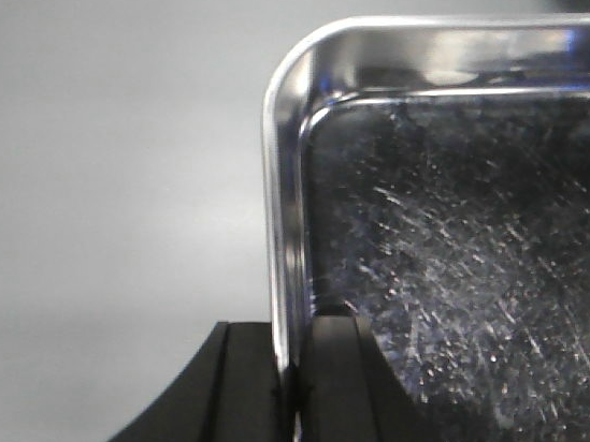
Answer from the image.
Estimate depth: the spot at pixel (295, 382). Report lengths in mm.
98 mm.
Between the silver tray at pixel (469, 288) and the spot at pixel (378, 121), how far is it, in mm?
49 mm.
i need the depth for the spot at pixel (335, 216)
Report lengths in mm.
139 mm.
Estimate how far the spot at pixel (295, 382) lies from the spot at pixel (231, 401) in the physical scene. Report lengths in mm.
19 mm.
